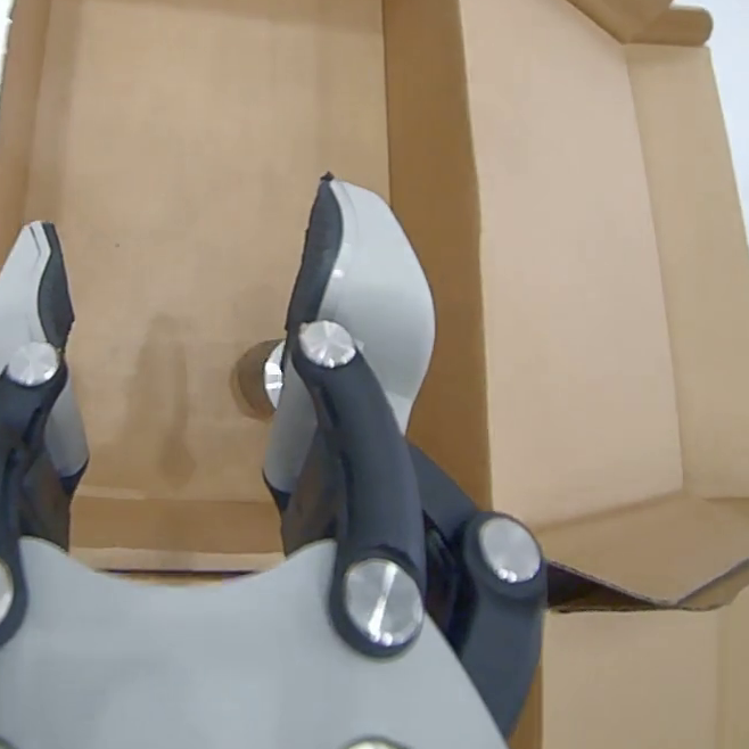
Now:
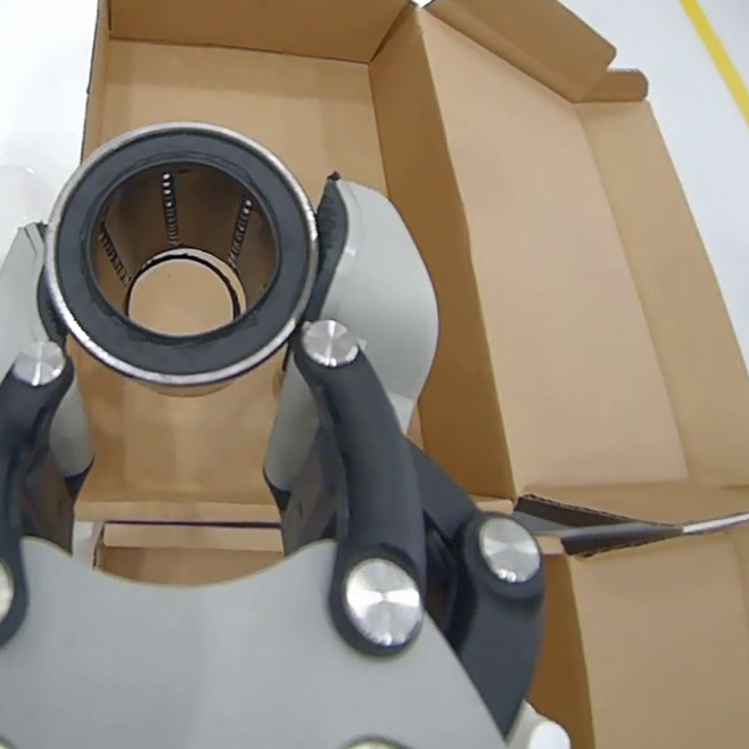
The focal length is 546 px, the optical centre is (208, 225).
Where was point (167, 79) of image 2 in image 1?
out of view
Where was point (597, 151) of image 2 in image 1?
[640, 105]
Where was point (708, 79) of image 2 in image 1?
out of view
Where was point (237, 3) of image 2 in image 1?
out of view
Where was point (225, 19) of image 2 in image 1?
out of view
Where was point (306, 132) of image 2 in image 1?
[298, 68]
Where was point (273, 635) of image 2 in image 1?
on the gripper
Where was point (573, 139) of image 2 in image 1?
[616, 90]
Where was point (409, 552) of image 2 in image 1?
on the gripper
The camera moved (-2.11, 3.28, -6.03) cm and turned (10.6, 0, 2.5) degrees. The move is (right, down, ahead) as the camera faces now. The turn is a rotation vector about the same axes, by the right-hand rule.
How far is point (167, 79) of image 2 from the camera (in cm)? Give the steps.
Same point in image 1: out of view, so can't triangulate
Estimated depth: about 39.5 cm
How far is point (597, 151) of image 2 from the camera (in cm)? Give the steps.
Same point in image 1: (640, 105)
Lens distortion: too large to triangulate
Estimated depth: about 44.4 cm
